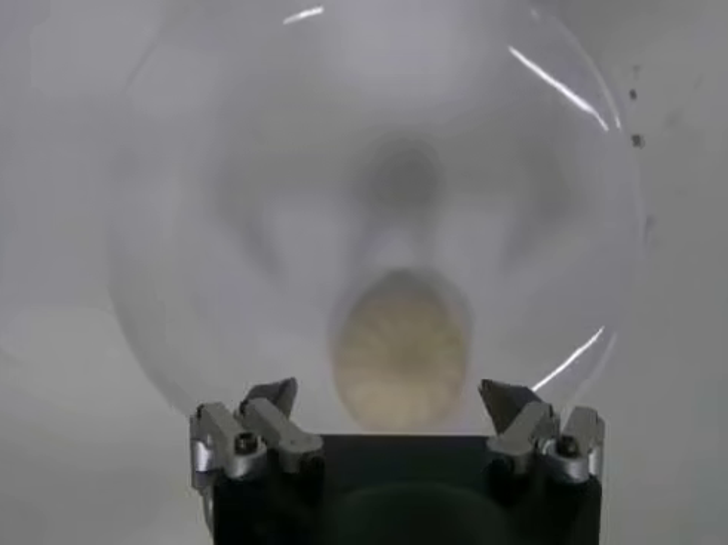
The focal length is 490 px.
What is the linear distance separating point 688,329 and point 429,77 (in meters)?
0.234

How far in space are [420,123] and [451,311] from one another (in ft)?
0.388

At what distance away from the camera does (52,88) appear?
292 millimetres

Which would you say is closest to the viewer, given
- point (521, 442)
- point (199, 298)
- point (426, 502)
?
point (426, 502)

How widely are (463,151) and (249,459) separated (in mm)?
229

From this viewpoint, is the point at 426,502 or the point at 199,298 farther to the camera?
the point at 199,298

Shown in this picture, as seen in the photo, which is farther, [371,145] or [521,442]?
[371,145]

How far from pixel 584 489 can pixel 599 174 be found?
22.0 cm

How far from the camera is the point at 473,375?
0.306 metres

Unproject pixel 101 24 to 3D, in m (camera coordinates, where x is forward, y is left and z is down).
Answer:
(0.293, 0.159, -0.150)

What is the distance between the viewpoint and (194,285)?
0.291m

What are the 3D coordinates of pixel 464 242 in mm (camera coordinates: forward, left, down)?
(304, -63, -19)

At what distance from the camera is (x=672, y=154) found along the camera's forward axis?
31.3 cm

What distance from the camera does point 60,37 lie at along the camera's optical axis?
0.292 metres

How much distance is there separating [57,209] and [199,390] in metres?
0.139

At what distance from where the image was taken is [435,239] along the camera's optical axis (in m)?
0.303

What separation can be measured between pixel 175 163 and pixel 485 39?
199mm

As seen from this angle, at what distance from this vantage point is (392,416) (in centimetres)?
30.2

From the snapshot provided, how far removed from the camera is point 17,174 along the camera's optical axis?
0.292 meters

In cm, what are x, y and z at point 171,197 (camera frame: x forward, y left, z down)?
(28.5, 11.3, -4.4)

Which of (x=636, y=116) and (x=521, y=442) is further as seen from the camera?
(x=636, y=116)

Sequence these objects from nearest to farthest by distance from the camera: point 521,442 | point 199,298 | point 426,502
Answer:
point 426,502, point 521,442, point 199,298

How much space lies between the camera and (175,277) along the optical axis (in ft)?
0.947
